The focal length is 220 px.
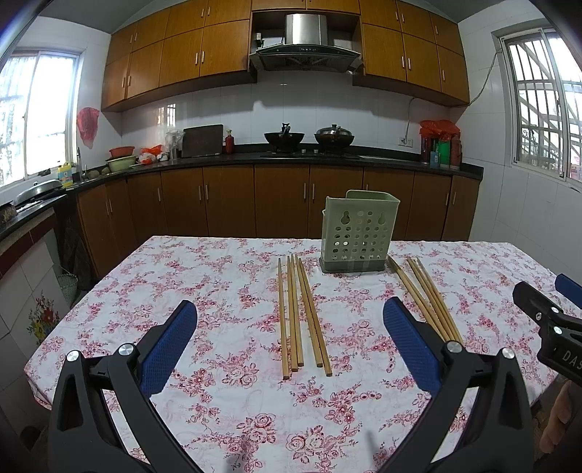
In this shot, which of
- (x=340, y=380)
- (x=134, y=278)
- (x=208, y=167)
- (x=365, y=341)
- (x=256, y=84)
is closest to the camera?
(x=340, y=380)

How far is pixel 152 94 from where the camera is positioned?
1.487m

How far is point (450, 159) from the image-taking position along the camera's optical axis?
1.635m

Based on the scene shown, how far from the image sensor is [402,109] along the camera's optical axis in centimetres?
171.7

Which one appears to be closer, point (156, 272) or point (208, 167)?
point (156, 272)

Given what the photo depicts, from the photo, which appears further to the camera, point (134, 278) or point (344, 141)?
point (344, 141)

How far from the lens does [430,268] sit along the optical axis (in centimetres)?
41.2

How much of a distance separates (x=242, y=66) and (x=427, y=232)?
77.68 inches

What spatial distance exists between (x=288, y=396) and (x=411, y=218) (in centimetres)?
168.6

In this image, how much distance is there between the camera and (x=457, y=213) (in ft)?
4.966

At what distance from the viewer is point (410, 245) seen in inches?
20.14

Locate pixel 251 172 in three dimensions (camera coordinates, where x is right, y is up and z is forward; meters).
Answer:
(-0.259, 0.433, 1.461)

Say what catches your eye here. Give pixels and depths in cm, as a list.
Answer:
- dark kitchen counter (323, 160): 141.6 cm
- floral tablecloth (226, 291): 34.7 cm
- pale green perforated utensil holder (355, 236): 38.2 cm

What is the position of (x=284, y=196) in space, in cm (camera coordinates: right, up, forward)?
(-3.6, 27.2, 152.0)

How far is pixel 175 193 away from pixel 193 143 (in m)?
0.638

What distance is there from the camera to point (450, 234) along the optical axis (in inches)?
62.67

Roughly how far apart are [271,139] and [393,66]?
118.6cm

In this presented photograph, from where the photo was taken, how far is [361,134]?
6.041ft
